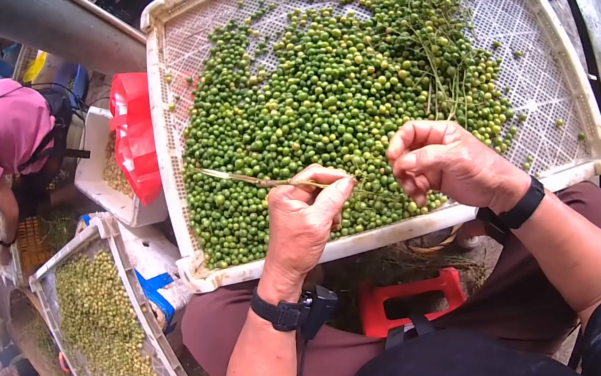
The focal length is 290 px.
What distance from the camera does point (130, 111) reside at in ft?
1.88

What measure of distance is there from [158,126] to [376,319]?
0.62 m

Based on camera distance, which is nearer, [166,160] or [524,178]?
[524,178]

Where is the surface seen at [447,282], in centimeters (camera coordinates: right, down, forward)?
(39.4, 25.7, 68.5)

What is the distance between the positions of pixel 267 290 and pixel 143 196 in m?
0.52

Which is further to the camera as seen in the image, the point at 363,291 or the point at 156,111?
the point at 363,291

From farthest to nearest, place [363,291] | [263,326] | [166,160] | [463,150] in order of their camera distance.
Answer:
[363,291], [166,160], [263,326], [463,150]

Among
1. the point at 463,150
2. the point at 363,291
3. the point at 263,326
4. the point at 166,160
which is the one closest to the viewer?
the point at 463,150

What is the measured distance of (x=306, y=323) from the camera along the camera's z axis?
0.34m

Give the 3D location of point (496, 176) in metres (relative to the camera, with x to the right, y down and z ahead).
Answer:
(0.193, -0.014, 0.240)

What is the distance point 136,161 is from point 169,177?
0.19 metres

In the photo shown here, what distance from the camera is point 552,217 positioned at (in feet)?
0.73

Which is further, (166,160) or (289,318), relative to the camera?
(166,160)

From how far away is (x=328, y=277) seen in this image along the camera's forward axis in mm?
829

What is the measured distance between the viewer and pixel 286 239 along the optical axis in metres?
0.28

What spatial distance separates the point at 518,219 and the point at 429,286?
0.51m

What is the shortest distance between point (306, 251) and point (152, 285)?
63.9 cm

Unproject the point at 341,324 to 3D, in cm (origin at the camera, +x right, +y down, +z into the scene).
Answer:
(11.6, 42.0, 81.8)

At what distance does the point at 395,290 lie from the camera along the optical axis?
28.53 inches

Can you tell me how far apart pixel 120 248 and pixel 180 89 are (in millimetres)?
447

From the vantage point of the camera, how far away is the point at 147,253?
2.690 ft

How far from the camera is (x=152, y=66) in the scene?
48.9cm

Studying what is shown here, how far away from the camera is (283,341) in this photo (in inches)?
12.24
